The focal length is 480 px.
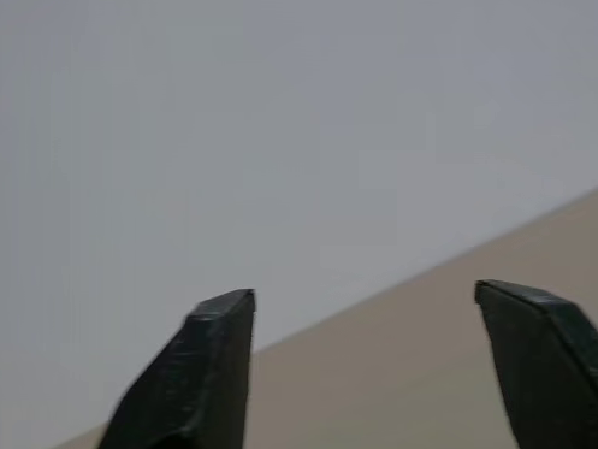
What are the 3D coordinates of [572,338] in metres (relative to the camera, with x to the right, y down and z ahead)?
(0.041, 0.017, 0.067)

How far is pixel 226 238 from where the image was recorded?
0.572 m

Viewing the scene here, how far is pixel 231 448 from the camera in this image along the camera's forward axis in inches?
2.87

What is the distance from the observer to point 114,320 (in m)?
0.569

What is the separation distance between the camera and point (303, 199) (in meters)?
0.579

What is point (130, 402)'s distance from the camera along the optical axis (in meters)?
0.063

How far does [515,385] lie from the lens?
3.28 inches

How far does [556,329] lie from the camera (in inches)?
2.76

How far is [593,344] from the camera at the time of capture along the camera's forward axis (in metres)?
0.066

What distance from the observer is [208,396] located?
63mm

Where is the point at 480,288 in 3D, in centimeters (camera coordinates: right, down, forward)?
(4.0, 1.4, 10.1)
